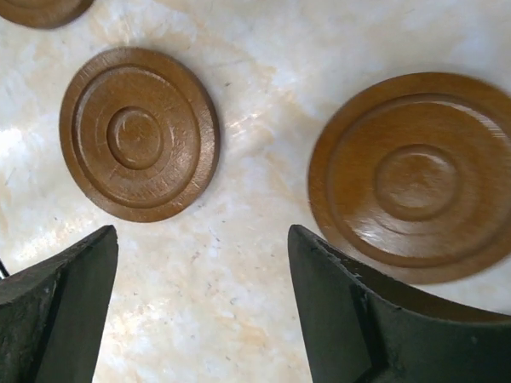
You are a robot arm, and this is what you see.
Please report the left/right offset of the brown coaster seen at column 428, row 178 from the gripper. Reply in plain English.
I need to move sideways to line up with the brown coaster seen at column 428, row 178, and the move is 4.5 inches right.
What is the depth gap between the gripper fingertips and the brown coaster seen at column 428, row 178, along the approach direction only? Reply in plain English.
Along the tool axis, the brown coaster seen at column 428, row 178 sits beyond the tool tip by 1.6 inches.
